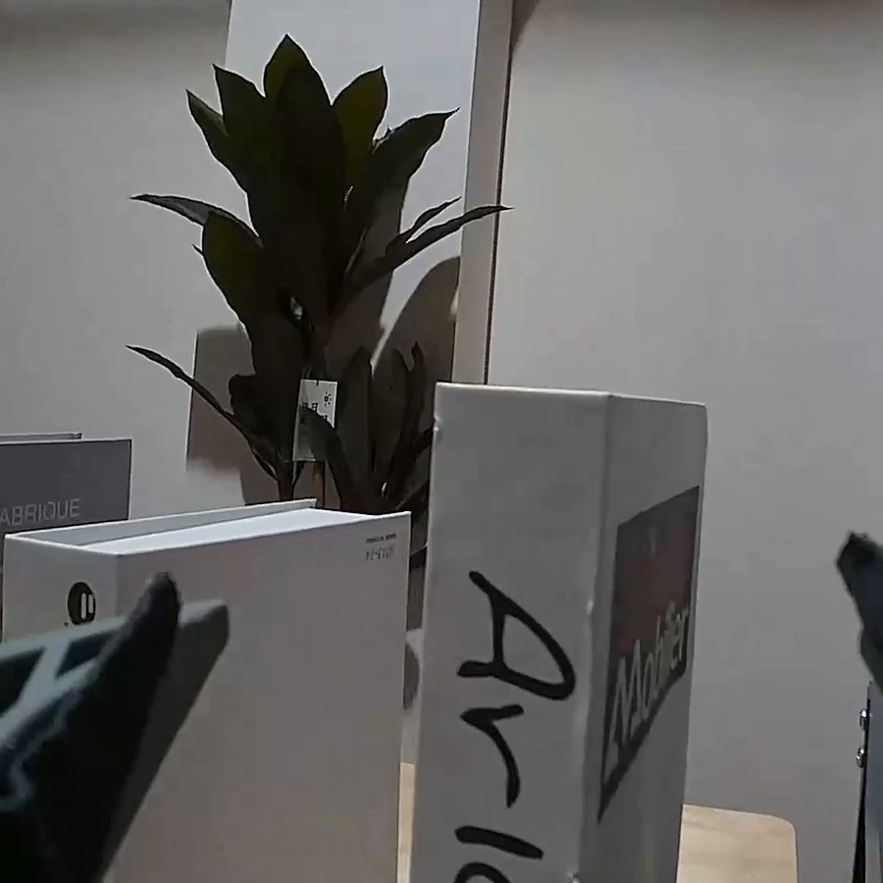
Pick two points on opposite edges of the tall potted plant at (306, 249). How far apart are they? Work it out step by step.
Actual size ≈ 60.1 cm
Endpoints: (253, 454), (350, 81)
Size in pixels = √((350 − 253)² + (454 − 81)²) = 385 px
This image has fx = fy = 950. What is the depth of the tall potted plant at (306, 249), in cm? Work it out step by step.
Depth = focal length × actual size ÷ size in pixels = 950 × 60.1 ÷ 385 = 148.3 cm
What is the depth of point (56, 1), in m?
2.062
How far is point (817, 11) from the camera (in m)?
1.703
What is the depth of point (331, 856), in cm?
33.8
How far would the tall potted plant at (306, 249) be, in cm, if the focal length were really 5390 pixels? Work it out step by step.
Depth = focal length × actual size ÷ size in pixels = 5390 × 60.1 ÷ 385 = 841.4 cm
